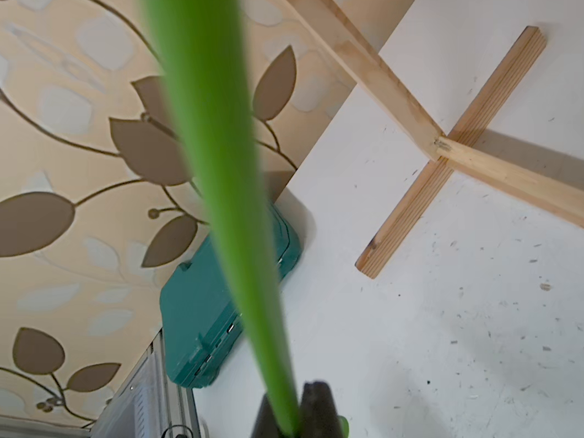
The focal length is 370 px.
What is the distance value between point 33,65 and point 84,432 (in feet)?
2.07

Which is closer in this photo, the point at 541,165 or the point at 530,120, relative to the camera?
the point at 541,165

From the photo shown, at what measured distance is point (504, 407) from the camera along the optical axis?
0.850ft

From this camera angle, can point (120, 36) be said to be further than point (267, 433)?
Yes

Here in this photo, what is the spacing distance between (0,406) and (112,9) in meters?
0.63

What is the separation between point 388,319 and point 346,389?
2.88 inches

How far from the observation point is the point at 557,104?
1.025ft

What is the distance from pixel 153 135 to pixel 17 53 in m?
0.18

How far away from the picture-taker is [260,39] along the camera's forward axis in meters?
0.53

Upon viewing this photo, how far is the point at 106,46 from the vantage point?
462 millimetres

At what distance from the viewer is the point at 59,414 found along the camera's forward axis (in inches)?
27.26

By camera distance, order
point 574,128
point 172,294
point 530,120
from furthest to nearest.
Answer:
point 172,294, point 530,120, point 574,128

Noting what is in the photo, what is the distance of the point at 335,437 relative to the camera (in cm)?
8.0

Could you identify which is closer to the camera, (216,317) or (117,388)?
(216,317)

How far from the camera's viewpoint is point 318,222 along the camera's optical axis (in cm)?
48.6

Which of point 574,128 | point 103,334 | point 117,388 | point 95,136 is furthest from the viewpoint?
point 117,388

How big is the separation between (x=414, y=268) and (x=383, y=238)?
3.9 centimetres

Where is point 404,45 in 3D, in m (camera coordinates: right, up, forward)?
(0.155, 0.223, 0.500)

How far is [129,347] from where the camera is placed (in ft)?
2.24

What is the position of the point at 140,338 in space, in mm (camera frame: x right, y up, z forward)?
(-275, -202, 683)

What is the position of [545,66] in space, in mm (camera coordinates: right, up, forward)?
(233, 131, 336)

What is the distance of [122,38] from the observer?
0.46 metres

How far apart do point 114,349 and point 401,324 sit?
21.64 inches
